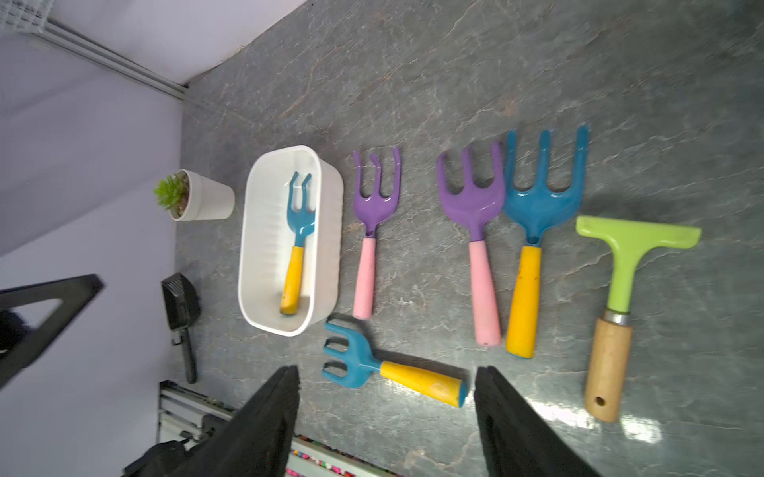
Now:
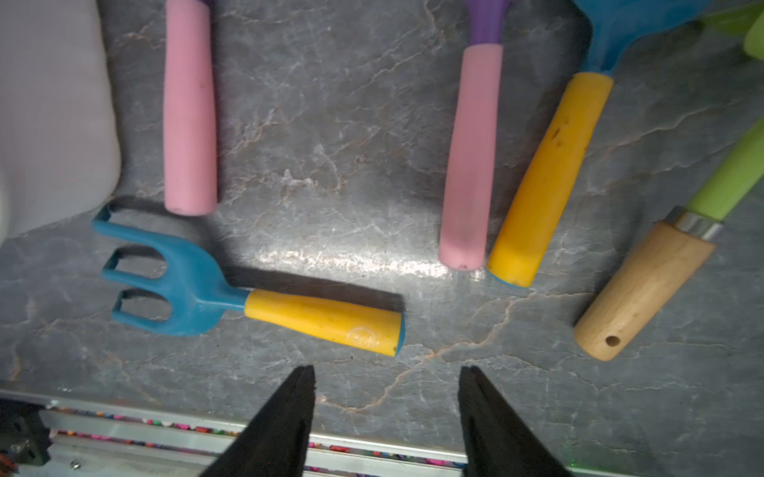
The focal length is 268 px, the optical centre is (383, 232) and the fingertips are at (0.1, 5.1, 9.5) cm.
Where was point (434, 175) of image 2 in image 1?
[470, 296]
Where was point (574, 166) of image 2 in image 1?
[533, 287]
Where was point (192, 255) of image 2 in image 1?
[360, 340]
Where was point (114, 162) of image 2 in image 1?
[335, 298]
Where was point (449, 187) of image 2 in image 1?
[474, 302]
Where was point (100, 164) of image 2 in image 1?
[330, 300]
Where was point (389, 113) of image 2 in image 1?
[445, 269]
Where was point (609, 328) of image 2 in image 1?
[595, 391]
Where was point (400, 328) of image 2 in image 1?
[460, 387]
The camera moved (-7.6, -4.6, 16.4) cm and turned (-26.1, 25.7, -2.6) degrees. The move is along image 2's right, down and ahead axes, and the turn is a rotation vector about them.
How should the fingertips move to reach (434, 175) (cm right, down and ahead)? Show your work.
In image 1: (470, 296)
Lens distortion: small
With the camera's turn undone = (470, 296) rotated by (26.1, -25.7, 2.6) degrees = (345, 171)
Disparity in x = 345 - 434 = -89 px
Pixels from centre = 345 - 383 = -38 px
Depth = (focal length * move right - pixels from centre * move ahead) / disparity = (268 * (-7.6) - (-38) * 16.4) / (-89) = (-2036.8 - (-623.2)) / (-89) = -1413.6 / (-89) = 15.9 cm
Right of the camera: about 3.0 cm
Down from the camera: about -3.1 cm
From the fingertips = (right, down, depth) - fingertips = (3.0, -3.1, 15.9) - (0.1, 5.1, 9.5) = (2.9, -8.2, 6.4) cm
Is that point where the fingertips would close? no
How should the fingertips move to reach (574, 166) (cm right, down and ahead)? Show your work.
In image 1: (533, 287)
Lens distortion: small
With the camera's turn undone = (533, 287) rotated by (26.1, -25.7, 2.6) degrees = (399, 165)
Disparity in x = 399 - 574 = -175 px
Pixels from centre = 399 - 383 = 16 px
Depth = (focal length * move right - pixels from centre * move ahead) / disparity = (268 * (-7.6) - 16 * 16.4) / (-175) = (-2036.8 - 262.4) / (-175) = -2299.2 / (-175) = 13.1 cm
Right of the camera: about 9.3 cm
Down from the camera: about -3.0 cm
From the fingertips = (right, down, depth) - fingertips = (9.3, -3.0, 13.1) - (0.1, 5.1, 9.5) = (9.2, -8.1, 3.6) cm
Is that point where the fingertips would close? no
